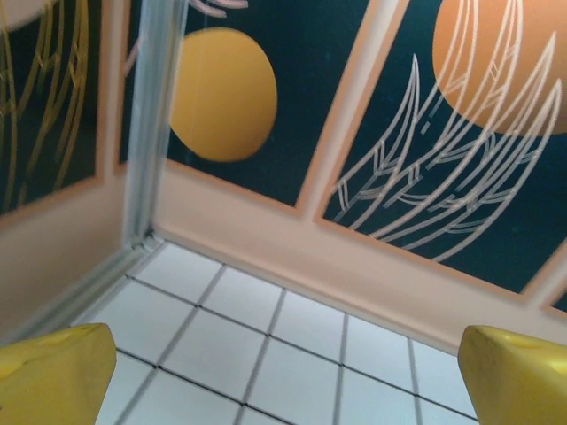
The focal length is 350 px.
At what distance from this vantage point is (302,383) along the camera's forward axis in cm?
40.4

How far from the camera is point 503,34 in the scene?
38.2 cm

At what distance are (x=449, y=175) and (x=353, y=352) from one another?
26.6 cm

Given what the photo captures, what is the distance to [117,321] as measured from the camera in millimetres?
402

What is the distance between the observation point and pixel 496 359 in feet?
0.257

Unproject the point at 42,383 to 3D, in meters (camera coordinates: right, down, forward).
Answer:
(-0.047, 0.034, 0.069)

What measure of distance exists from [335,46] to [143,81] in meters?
0.246

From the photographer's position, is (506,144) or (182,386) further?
(506,144)

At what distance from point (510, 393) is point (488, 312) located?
527 millimetres

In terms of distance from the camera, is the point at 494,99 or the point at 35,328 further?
the point at 494,99

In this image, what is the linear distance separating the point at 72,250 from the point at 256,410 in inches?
11.65

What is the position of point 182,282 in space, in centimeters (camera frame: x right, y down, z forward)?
(-13.9, 9.5, 48.6)

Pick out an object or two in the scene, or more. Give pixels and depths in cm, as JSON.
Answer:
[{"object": "back wall", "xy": [354, 257], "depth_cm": 53.6}]

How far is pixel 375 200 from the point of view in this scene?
493 millimetres

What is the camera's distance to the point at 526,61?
1.269 feet

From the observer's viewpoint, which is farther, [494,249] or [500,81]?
[494,249]

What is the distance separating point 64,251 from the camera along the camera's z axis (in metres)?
0.425

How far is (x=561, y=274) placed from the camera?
0.475 meters
